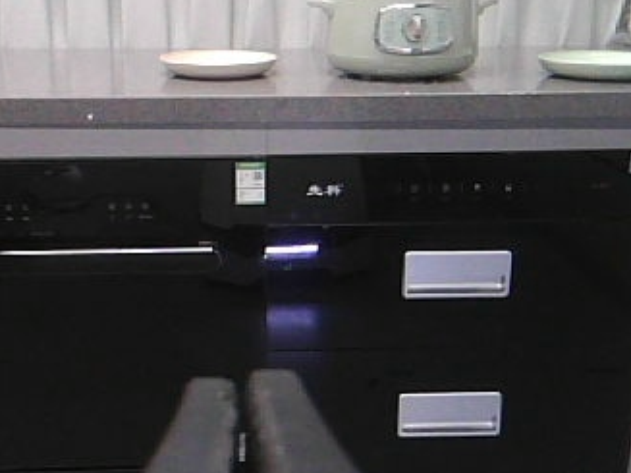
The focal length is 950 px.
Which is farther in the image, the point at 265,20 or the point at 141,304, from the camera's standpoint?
the point at 265,20

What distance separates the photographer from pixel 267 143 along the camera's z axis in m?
1.376

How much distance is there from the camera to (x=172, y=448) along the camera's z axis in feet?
0.308

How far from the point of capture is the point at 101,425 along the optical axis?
1.480 meters

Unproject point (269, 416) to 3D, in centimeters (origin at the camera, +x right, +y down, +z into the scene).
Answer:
(-0.5, 1.9, 10.3)

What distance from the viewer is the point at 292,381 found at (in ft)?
0.388

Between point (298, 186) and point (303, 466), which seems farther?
point (298, 186)

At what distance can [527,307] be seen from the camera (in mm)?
1507

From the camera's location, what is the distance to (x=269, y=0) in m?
1.913

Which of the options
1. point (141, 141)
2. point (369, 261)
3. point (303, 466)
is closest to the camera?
point (303, 466)

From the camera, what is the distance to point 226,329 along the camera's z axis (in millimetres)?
1457

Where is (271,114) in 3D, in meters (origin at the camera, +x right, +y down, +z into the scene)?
(-0.063, -0.173, 1.357)

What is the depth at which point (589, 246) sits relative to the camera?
1487 mm

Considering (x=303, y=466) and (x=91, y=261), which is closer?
(x=303, y=466)

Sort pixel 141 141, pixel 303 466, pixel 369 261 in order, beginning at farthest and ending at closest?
pixel 369 261, pixel 141 141, pixel 303 466

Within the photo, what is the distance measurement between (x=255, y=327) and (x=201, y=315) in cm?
8.5

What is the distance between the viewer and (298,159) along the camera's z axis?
1388mm

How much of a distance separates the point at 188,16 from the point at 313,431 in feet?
6.171

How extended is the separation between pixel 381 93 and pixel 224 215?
0.287m

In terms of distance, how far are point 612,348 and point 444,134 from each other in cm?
44.4

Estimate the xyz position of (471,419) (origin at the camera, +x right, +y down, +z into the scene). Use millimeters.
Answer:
(245, 290, 1558)

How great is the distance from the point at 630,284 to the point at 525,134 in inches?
11.71

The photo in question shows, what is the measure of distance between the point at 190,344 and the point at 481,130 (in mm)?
538
